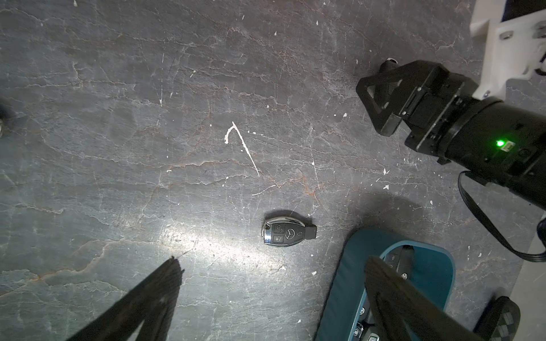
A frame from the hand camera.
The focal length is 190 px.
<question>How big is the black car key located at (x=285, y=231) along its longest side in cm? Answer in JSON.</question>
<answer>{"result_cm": 8}</answer>
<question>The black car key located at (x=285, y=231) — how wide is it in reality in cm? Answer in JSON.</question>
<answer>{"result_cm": 3}</answer>
